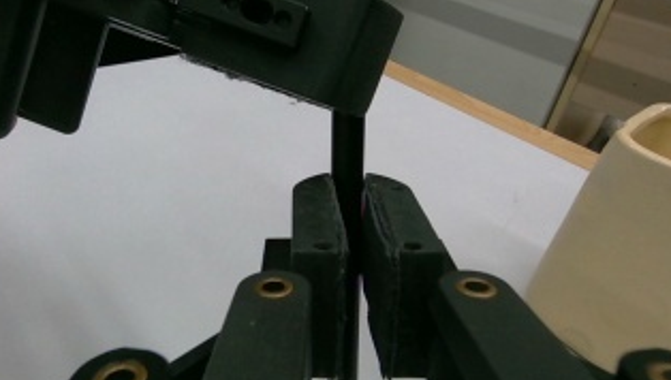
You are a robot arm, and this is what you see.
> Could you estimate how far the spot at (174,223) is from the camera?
10.7 inches
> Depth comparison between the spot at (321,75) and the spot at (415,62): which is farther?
the spot at (415,62)
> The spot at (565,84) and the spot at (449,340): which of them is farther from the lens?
the spot at (565,84)
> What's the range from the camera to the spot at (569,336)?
9.1 inches
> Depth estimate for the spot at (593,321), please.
8.7 inches
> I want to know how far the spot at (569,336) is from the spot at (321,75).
8.5 inches
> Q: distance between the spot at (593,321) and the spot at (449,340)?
7.4 inches
